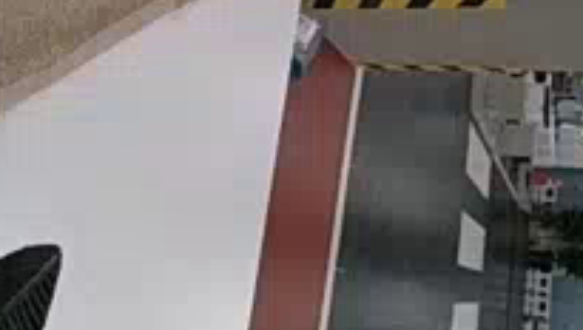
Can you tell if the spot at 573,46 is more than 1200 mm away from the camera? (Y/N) Y
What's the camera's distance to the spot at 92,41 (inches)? About 12.3 in
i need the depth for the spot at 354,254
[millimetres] About 3398 mm
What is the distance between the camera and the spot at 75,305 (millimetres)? About 343 mm
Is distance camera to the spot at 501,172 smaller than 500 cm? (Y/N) N
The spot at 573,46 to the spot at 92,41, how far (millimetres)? About 2419 mm
